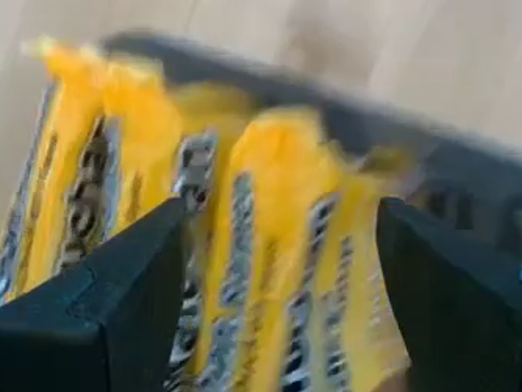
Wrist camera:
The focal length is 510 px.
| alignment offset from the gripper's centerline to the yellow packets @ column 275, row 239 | 1mm right and 20mm down. |
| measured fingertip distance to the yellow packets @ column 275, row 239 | 31mm. |
